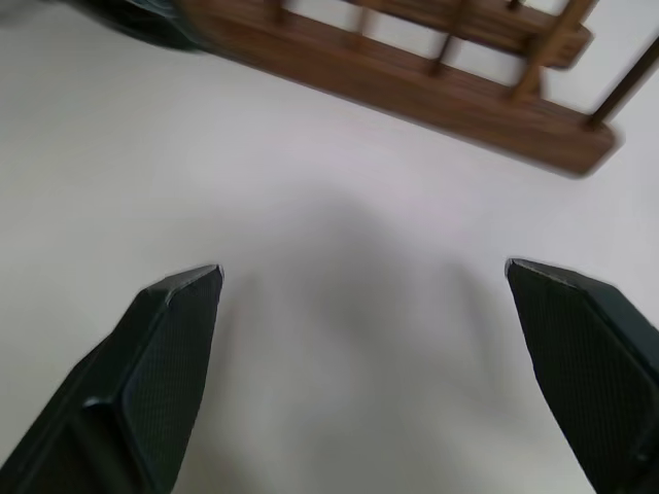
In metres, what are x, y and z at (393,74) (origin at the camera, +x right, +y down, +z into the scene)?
(0.028, -0.069, 0.162)

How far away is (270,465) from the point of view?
0.324ft

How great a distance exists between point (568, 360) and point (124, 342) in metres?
0.078

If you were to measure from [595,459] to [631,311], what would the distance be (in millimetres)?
26

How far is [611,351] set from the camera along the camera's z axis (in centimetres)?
6.3

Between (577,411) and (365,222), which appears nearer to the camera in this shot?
(577,411)

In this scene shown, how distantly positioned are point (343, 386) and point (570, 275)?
6.4 centimetres

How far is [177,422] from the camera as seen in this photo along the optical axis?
0.235 feet

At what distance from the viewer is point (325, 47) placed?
0.163 m

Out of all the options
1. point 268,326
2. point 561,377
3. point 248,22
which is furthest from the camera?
point 248,22

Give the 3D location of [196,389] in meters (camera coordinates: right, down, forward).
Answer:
(-0.026, 0.029, 0.081)

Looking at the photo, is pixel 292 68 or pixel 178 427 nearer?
pixel 178 427

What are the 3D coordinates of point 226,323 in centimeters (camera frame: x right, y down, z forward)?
(-2.8, 2.2, 11.7)

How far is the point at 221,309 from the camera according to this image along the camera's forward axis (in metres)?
0.119

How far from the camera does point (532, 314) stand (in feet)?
0.296

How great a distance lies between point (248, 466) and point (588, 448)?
2.84 inches

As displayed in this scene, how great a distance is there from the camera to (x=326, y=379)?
114mm

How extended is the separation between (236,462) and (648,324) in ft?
0.292

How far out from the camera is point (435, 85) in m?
0.162

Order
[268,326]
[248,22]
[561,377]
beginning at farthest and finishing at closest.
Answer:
1. [248,22]
2. [268,326]
3. [561,377]

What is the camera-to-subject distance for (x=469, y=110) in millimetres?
163

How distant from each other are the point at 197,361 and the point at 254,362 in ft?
0.105

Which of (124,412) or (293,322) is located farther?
(293,322)
